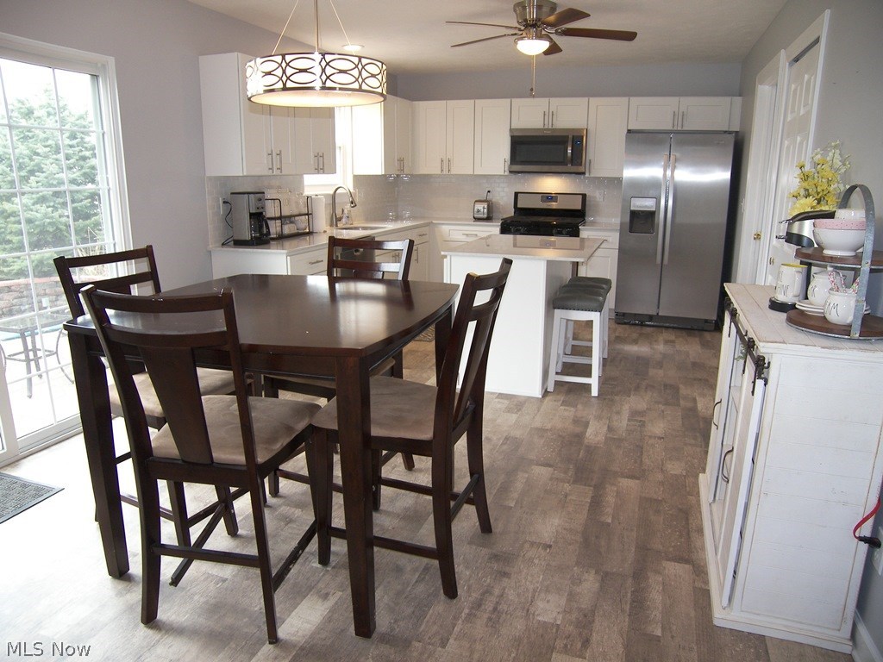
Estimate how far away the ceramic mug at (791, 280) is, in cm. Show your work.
Opposite edges: (792, 263), (786, 302)
Actual size ≈ 13.8 cm
Size in the image = √((792 − 786)² + (302 − 263)²) = 39 px
Focal length ≈ 610 px
Depth = focal length × actual size ÷ size in the image = 610 × 13.8 ÷ 39 = 215.8 cm
